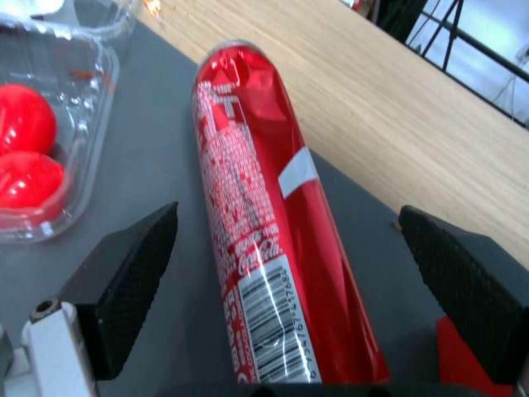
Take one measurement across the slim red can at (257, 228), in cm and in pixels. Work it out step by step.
True size ≈ 5.2 cm
Edges: (213, 245), (328, 203)
Size in the image = √((328 − 213)² + (245 − 203)²) = 122 px
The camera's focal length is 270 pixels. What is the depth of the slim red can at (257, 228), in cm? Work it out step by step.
Depth = focal length × true size / size in the image = 270 × 5.2 / 122 = 11.5 cm
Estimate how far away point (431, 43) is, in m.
1.99
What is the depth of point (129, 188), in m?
0.15
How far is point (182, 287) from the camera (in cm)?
13.6
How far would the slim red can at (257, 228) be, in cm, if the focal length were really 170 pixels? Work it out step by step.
Depth = focal length × true size / size in the image = 170 × 5.2 / 122 = 7.2 cm
